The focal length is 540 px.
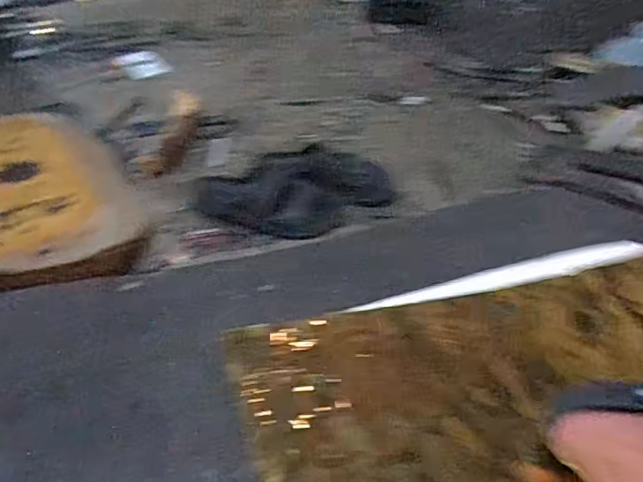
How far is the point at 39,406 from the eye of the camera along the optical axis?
0.65 meters

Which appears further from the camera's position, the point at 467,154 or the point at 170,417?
the point at 467,154

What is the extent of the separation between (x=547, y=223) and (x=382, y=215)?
30.6cm

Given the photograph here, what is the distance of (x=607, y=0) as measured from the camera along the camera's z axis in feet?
4.81

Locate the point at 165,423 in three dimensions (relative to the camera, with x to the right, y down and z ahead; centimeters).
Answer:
(-20.2, 23.6, 68.8)

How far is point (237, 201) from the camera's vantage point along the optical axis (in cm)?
101.8

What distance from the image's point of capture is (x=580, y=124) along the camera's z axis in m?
1.24

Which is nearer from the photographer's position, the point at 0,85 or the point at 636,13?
the point at 0,85

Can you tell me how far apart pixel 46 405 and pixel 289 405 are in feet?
0.99

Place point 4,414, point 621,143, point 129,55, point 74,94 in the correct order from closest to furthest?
point 4,414 < point 621,143 < point 74,94 < point 129,55

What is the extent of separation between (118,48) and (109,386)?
106.9 centimetres

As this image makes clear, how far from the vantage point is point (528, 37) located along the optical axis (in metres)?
1.48

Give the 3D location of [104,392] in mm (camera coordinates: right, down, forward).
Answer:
(-289, 202, 704)

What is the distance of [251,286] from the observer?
0.94 meters

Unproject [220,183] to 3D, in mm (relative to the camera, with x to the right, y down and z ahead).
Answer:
(-191, -109, 1013)

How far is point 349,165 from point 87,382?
0.62 metres

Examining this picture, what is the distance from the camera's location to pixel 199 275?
3.002 ft

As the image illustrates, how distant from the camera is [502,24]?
1.49m

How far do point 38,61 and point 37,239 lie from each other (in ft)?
2.58

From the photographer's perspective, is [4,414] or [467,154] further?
[467,154]

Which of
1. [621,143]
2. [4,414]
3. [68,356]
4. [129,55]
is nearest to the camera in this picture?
[4,414]

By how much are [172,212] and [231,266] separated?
144mm

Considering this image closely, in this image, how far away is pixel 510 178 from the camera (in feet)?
3.84
